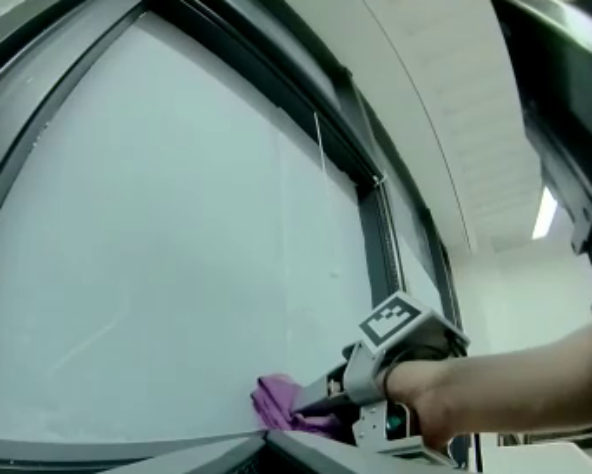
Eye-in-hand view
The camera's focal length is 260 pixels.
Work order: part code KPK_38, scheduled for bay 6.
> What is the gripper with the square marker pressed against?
A large pale glass-like panel.
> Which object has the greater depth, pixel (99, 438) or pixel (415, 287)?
Pixel (415, 287)
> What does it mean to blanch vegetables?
Boil briefly, then chill in ice water.
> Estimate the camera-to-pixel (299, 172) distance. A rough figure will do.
Approximately 63cm
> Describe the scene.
A person's arm reaches in from the right, holding a gripper device with a black-and-white square marker on it. The gripper has a purple cloth at its tip, against a large pale panel with a dark frame. A white ceiling and a bright light are visible on the right.
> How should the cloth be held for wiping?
Grip a bunched part firmly and keep the soft folds between the hard jaws and the surface.
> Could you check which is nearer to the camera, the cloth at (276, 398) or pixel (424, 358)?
Pixel (424, 358)
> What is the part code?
The part code is KPK_38.
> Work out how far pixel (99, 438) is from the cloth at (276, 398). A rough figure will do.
Approximately 21cm
